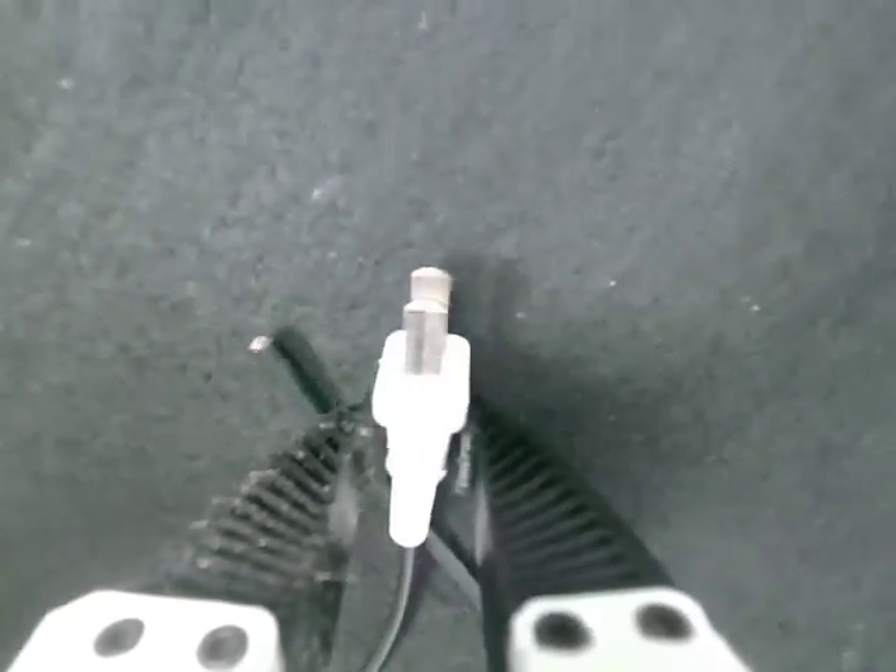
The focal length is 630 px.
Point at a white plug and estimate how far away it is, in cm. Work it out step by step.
Position in the image: (422, 388)
Opposite edges: (373, 399), (465, 416)
Size in pixels = sqrt((465 - 373)^2 + (416 - 399)^2) = 94 px
Actual size: about 1.6 cm
Distance from the camera = focal length * actual size / size in pixels = 630 * 1.6 / 94 = 10.7 cm
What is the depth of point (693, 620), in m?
0.074
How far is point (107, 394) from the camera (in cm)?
12.2
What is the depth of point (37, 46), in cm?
9.8
